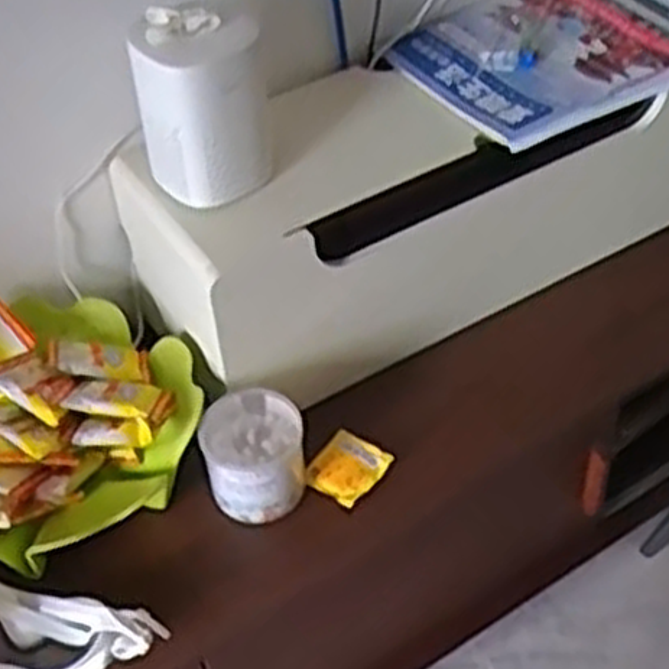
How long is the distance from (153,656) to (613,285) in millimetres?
648

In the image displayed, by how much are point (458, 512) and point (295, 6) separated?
0.503 meters

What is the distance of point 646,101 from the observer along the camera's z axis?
1.095 meters

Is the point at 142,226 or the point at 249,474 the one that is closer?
the point at 249,474

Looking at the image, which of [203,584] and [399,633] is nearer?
[203,584]

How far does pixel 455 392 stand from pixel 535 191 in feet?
0.693

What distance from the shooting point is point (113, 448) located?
0.973m

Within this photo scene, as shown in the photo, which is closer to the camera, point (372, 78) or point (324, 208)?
point (324, 208)

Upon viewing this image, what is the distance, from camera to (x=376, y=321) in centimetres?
105.7

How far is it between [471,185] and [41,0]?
1.329 ft

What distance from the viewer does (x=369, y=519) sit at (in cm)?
98.6

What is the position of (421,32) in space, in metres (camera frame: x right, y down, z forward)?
(0.089, -0.309, 1.153)

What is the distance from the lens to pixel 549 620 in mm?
1361

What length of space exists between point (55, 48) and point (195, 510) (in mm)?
420

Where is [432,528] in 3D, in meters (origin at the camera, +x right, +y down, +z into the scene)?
(0.092, 0.181, 1.021)

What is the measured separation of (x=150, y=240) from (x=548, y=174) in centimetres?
39.2

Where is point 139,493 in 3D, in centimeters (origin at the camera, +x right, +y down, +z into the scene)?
(-16.2, 13.2, 91.4)

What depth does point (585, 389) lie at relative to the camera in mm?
1101

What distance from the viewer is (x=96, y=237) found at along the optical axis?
113.2 centimetres

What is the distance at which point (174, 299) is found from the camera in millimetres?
1060

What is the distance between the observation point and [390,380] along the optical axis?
3.612 ft
